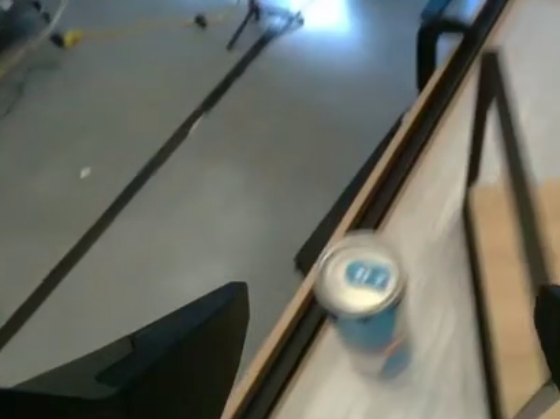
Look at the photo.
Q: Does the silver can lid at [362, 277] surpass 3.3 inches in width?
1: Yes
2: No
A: 2
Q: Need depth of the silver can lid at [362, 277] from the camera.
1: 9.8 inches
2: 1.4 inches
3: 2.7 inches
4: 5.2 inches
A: 1
